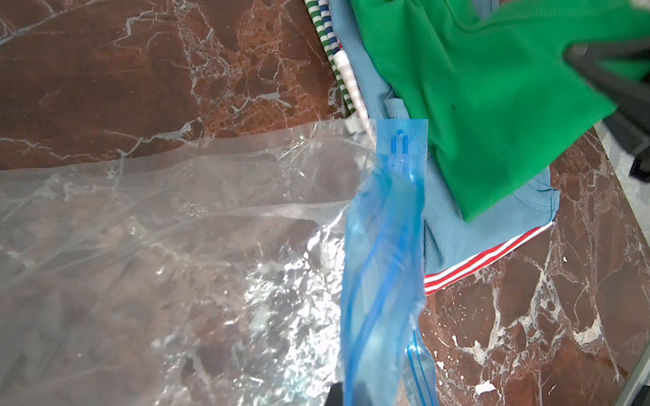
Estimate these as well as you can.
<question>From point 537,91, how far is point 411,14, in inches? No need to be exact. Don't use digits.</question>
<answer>Five inches.</answer>
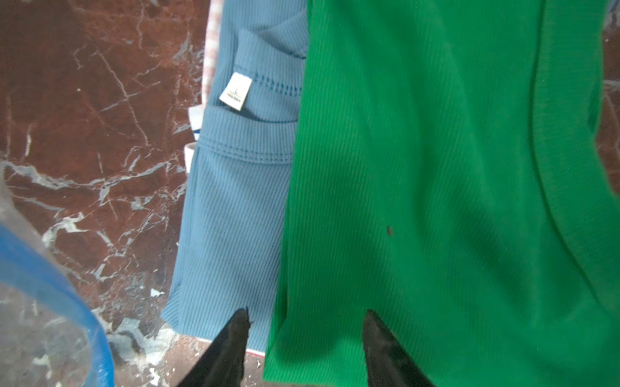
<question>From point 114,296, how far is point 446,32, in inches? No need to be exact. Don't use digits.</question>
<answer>Ten inches.</answer>
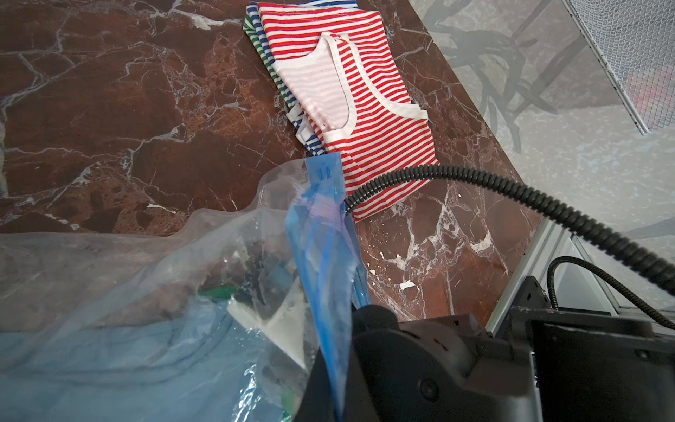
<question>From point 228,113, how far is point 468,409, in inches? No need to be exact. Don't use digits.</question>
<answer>Fourteen inches.</answer>
